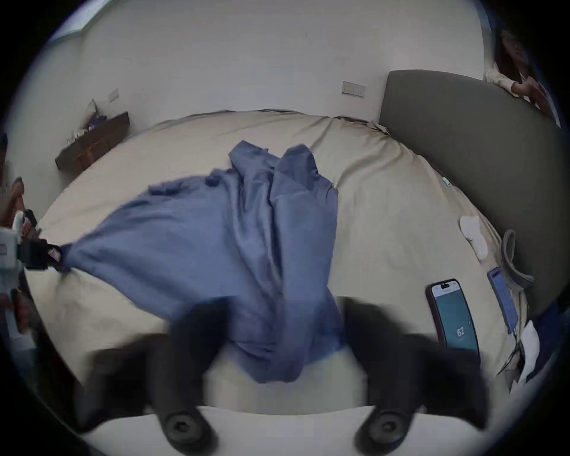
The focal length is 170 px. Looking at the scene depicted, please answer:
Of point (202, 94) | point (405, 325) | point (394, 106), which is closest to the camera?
point (405, 325)

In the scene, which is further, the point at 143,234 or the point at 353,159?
the point at 353,159

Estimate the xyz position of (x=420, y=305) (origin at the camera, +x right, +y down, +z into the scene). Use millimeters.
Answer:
(178, 101, 159)

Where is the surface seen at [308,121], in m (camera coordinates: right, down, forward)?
(0.124, -0.572, 0.787)

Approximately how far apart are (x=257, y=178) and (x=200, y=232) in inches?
4.73

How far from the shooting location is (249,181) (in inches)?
9.94

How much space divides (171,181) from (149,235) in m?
0.152

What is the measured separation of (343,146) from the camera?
515 mm

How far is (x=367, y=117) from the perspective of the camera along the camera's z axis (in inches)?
40.94

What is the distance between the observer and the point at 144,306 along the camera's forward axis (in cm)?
13.3

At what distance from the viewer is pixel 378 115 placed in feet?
3.311

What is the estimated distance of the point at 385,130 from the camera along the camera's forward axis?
35.50 inches

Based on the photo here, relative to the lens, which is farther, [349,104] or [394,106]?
[349,104]

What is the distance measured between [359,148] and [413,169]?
21.5cm

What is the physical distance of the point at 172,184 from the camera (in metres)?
0.284

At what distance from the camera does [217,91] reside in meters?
0.932

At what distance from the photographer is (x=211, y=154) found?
1.381 ft

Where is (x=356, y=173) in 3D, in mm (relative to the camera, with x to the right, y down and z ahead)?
(172, -133, 373)

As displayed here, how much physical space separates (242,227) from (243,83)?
1285mm

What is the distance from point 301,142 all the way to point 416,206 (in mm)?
392

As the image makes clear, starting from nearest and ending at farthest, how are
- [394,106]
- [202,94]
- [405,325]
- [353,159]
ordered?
[405,325] → [353,159] → [394,106] → [202,94]

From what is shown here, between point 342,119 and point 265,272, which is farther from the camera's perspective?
point 342,119

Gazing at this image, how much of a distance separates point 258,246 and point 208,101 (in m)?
1.403
